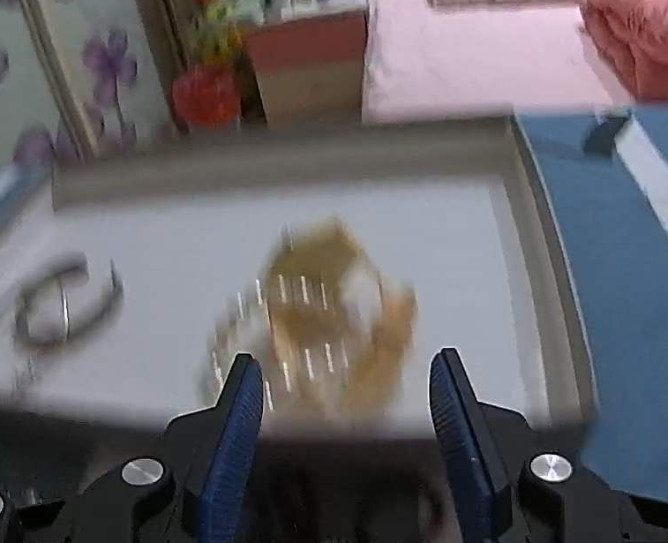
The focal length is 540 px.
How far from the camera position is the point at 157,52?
2015 millimetres

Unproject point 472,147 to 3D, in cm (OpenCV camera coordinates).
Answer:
(8.1, -7.1, 30.5)

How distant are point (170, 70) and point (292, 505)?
2.267m

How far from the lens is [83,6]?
1.495 m

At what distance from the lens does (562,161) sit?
0.307 metres

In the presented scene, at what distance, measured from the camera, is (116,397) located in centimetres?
22.6

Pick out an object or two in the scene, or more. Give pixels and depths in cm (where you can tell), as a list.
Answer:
- shallow white box tray [461,222]: 27.7 cm
- amber bead bracelet [338,310]

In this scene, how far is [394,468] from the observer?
17.4 cm

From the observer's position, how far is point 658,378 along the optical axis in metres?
0.184

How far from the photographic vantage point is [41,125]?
4.494 ft

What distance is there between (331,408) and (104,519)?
120 mm

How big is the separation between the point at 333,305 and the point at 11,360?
179 millimetres

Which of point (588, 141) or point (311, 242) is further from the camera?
point (588, 141)

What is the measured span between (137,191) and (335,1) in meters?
1.663

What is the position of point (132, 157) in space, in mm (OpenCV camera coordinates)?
(-139, -76, 351)

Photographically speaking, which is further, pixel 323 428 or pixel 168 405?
pixel 168 405

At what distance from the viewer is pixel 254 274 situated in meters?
0.275

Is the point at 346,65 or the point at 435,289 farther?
the point at 346,65
